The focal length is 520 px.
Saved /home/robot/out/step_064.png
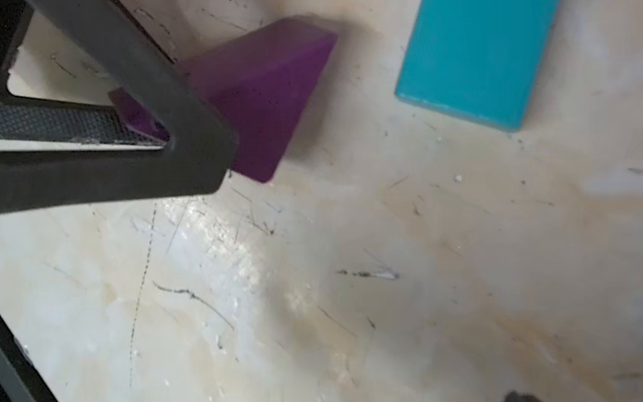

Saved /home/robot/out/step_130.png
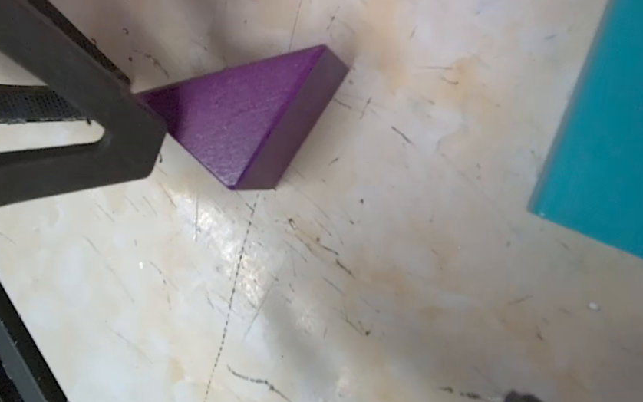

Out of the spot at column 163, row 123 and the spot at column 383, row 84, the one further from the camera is the spot at column 383, row 84.
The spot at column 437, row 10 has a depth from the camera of 15 centimetres.
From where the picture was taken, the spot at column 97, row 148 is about 12 centimetres away.
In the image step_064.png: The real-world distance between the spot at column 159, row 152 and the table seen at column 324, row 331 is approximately 7 centimetres.
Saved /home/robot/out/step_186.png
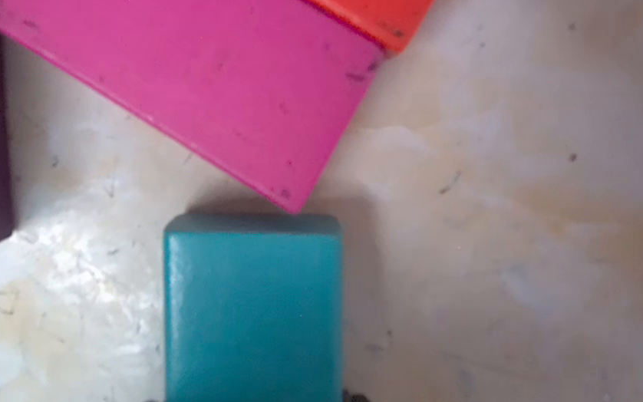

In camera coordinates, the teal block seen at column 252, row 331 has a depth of 9 centimetres.
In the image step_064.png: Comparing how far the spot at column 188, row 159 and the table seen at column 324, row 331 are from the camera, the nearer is the spot at column 188, row 159.
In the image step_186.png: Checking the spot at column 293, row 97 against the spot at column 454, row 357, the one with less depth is the spot at column 293, row 97.
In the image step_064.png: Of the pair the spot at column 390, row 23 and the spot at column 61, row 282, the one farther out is the spot at column 61, row 282.
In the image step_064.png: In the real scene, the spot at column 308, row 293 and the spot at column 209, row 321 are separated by 3 centimetres, point to point.
